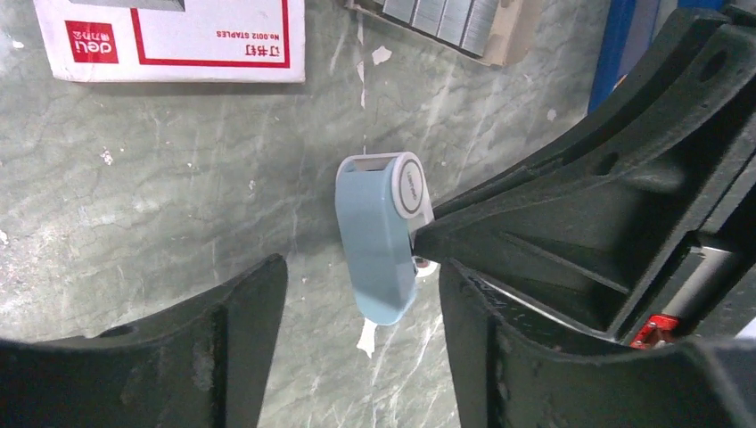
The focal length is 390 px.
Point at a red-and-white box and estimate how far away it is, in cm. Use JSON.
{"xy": [117, 40], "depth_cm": 10.4}
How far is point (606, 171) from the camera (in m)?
0.11
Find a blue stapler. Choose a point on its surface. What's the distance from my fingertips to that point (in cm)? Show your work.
Where the fingertips would meet: at (361, 261), depth ≈ 14.9 cm
Blue stapler: at (384, 209), depth ≈ 14.0 cm
Ahead = object depth - fingertip depth = 14.0 - 14.9 = -0.9 cm
Right of the fingertips ≈ 0.9 cm
Down from the fingertips ≈ -2.0 cm
Straight-line distance = √(ahead² + right² + down²) = √((-0.9)² + 0.9² + (-2.0)²) = 2.4 cm
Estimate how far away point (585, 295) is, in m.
0.14
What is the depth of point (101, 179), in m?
0.12
